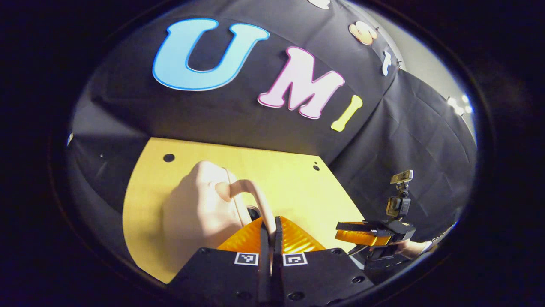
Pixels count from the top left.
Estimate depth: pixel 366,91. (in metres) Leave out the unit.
0.559

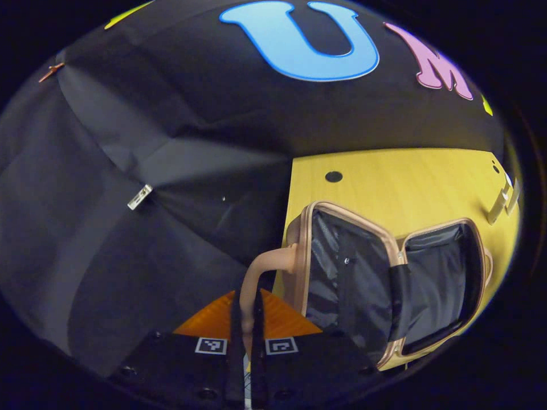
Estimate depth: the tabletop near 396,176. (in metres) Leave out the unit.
0.442

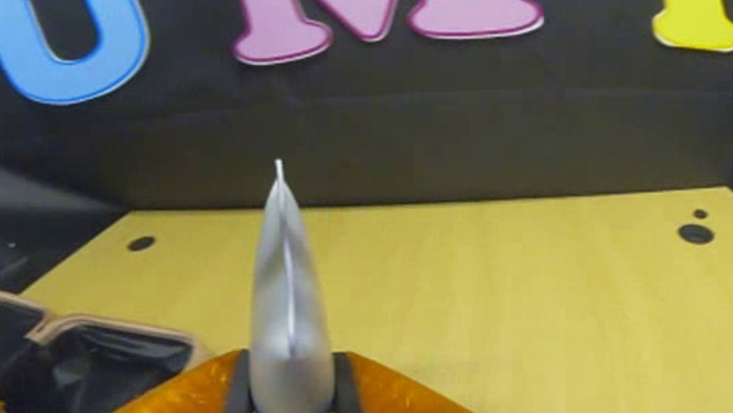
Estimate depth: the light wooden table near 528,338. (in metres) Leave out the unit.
0.374

